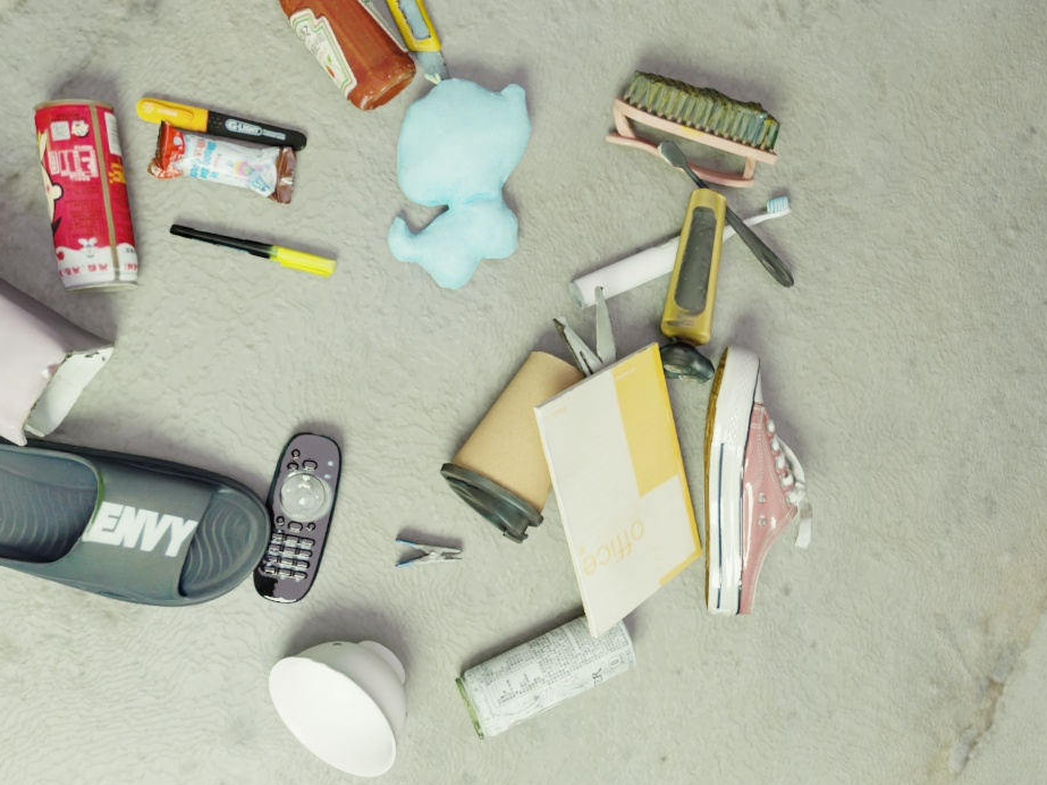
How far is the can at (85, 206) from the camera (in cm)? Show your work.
Opposite edges: (72, 99), (101, 288)
True size across the view ~ 14.0 cm
Apparent size = sqrt((101 - 72)**2 + (288 - 99)**2) = 191 px
Focal length ~ 1040 px
Depth = focal length * true size / apparent size = 1040 * 14.0 / 191 = 76.2 cm
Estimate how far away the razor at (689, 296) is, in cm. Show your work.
Opposite edges: (701, 186), (687, 379)
True size across the view ~ 16.5 cm
Apparent size = sqrt((701 - 687)**2 + (379 - 186)**2) = 194 px
Depth = focal length * true size / apparent size = 1040 * 16.5 / 194 = 88.5 cm
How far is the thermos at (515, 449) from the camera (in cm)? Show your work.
Opposite edges: (580, 372), (473, 510)
True size across the view ~ 14.3 cm
Apparent size = sqrt((580 - 473)**2 + (510 - 372)**2) = 175 px
Depth = focal length * true size / apparent size = 1040 * 14.3 / 175 = 85.0 cm
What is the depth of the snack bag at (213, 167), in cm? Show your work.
Opposite edges: (155, 150), (294, 178)
True size across the view ~ 10.9 cm
Apparent size = sqrt((294 - 155)**2 + (178 - 150)**2) = 142 px
Depth = focal length * true size / apparent size = 1040 * 10.9 / 142 = 79.8 cm
